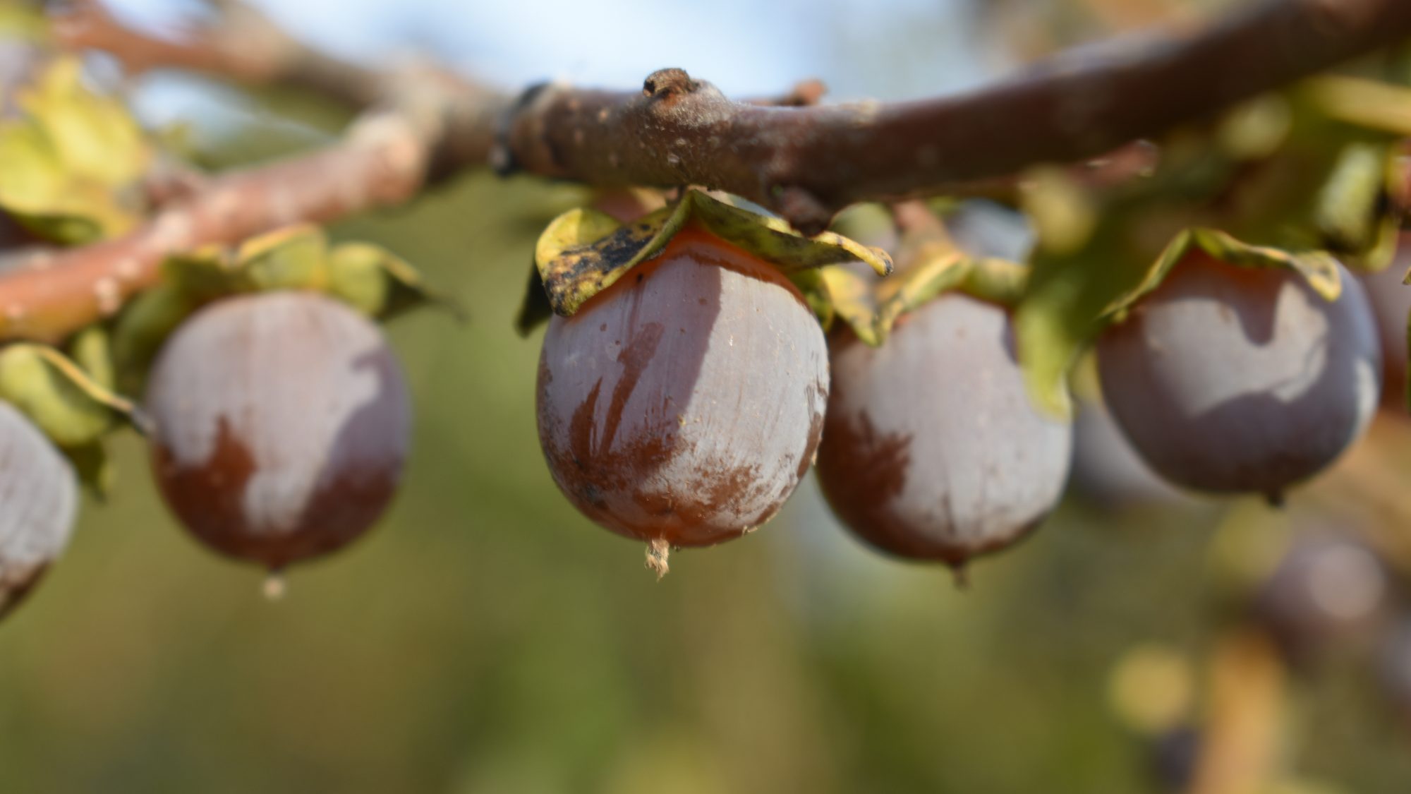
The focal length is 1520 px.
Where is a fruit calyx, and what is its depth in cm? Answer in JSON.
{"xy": [638, 241], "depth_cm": 13.6}
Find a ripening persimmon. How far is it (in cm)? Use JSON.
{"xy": [684, 396], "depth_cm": 13.3}
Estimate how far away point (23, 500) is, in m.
0.160
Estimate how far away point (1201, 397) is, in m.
0.155
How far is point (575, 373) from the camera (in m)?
0.134
